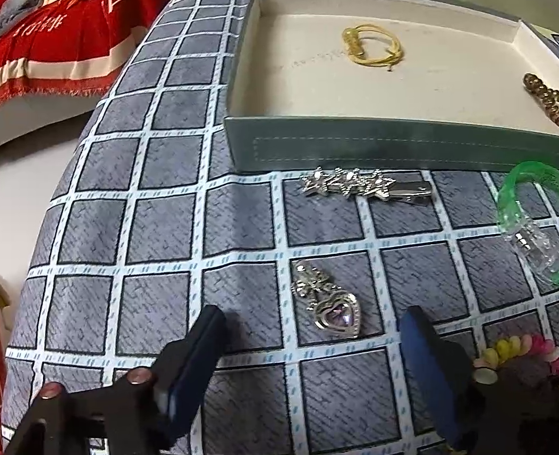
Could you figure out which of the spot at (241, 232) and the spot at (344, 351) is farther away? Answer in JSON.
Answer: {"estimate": "spot at (241, 232)"}
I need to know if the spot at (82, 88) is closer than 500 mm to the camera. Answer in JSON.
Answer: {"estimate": false}
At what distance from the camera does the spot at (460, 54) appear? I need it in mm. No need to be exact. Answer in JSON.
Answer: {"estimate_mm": 227}
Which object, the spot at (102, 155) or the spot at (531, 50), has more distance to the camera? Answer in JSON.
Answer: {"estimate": "spot at (531, 50)"}
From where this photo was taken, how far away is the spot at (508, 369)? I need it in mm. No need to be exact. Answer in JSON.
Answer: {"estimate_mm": 102}
